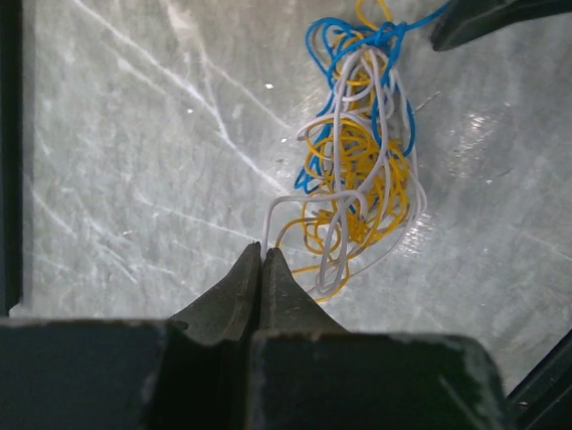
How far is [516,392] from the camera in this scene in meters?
0.239

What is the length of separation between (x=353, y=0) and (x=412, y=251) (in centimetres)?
13.4

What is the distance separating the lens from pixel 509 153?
0.628 ft

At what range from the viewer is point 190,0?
20.2cm

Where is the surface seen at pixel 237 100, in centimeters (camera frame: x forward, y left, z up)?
(21.6, 2.7, 6.3)

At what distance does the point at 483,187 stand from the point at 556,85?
55 mm

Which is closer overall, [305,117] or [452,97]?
[452,97]

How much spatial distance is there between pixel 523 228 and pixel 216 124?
17.4 cm

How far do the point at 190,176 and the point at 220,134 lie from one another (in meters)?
0.035

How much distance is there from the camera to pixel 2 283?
0.295 metres

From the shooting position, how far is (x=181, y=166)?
0.240 metres

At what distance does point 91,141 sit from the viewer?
9.83 inches

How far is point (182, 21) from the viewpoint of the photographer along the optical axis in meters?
0.207

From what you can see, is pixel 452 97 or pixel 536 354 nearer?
pixel 452 97

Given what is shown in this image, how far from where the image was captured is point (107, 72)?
229mm

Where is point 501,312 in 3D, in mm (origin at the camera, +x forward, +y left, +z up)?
(223, -122, -55)

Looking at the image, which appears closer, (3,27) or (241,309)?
(241,309)

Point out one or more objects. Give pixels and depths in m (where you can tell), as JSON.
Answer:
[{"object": "white cable", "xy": [336, 116]}, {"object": "table", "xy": [144, 116], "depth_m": 0.234}, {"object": "blue cable", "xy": [389, 33]}, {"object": "yellow cable", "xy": [349, 161]}]
